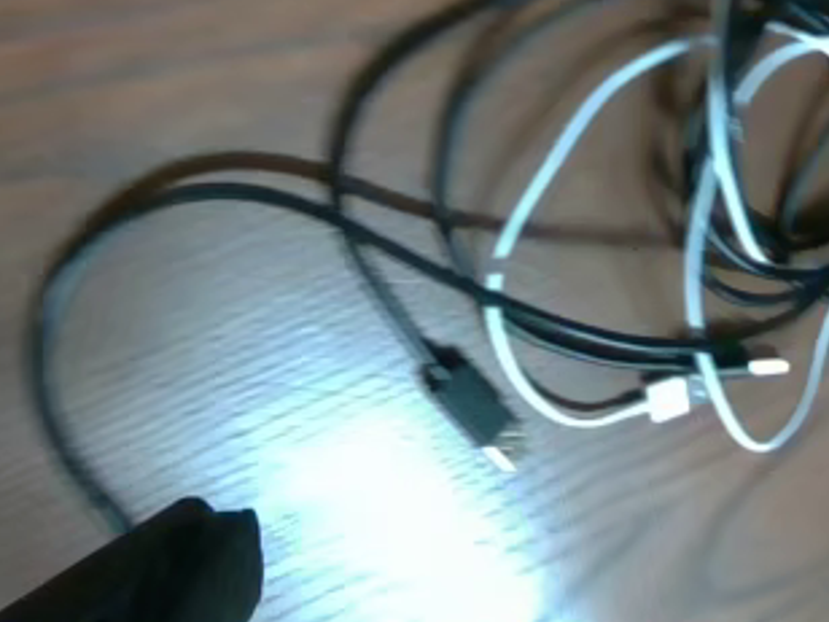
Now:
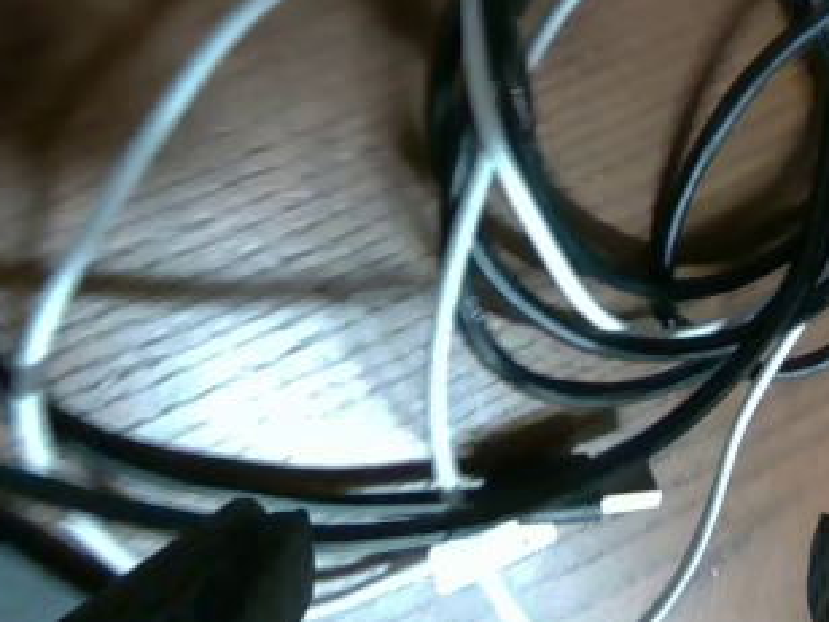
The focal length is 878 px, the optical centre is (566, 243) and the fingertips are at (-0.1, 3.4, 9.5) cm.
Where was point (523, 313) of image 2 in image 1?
[713, 253]
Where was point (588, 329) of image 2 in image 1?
[751, 261]
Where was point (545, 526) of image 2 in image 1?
[718, 380]
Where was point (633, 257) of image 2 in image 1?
[767, 227]
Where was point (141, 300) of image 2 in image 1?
[533, 237]
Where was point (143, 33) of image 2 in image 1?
[552, 105]
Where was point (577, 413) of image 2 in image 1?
[734, 319]
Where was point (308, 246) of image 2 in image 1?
[606, 215]
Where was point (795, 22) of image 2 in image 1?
out of view
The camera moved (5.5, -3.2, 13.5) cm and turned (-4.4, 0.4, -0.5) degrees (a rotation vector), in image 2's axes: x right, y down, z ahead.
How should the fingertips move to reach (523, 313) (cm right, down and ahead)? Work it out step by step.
Match in image 1: (713, 253)
Lens distortion: small
Corrected for the turn = (713, 253) rotated by (4.4, -0.4, 0.5) degrees = (707, 187)
Parallax in x = 707 − 523 = 184 px
Pixels from centre = 707 − 566 = 141 px
Depth = (focal length × move right − pixels from centre × move ahead) ÷ parallax = (878 × 5.5 − 141 × 13.5) ÷ 184 = (4829 − 1903.5) ÷ 184 = 2925.5 ÷ 184 = 15.9 cm
Right of the camera = (x − centre x) × depth ÷ focal length = (523 − 566) × 15.9 ÷ 878 = -0.8 cm
Down from the camera = (y − centre y) × depth ÷ focal length = (313 − 243) × 15.9 ÷ 878 = 1.3 cm
From the fingertips = (right, down, depth) − fingertips = (-0.8, 1.3, 15.9) − (-0.1, 3.4, 9.5) = (-0.7, -2.1, 6.4) cm
Between the fingers? no
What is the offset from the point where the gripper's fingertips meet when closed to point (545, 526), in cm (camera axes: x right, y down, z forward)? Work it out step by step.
Match in image 1: (718, 380)
Lens distortion: small
Corrected for the turn = (718, 380) rotated by (4.4, -0.4, 0.5) degrees = (709, 313)
Parallax in y = 313 − 526 = -213 px
Pixels from centre = 313 − 243 = 70 px
Depth = (focal length × move down − pixels from centre × move ahead) ÷ parallax = (878 × (-3.2) − 70 × 13.5) ÷ (-213) = (-2809.6 − 945) ÷ (-213) = -3754.6 ÷ (-213) = 17.6 cm
Right of the camera = (x − centre x) × depth ÷ focal length = (545 − 566) × 17.6 ÷ 878 = -0.4 cm
Down from the camera = (y − centre y) × depth ÷ focal length = (526 − 243) × 17.6 ÷ 878 = 5.7 cm
From the fingertips = (right, down, depth) − fingertips = (-0.4, 5.7, 17.6) − (-0.1, 3.4, 9.5) = (-0.3, 2.3, 8.1) cm
Between the fingers? no
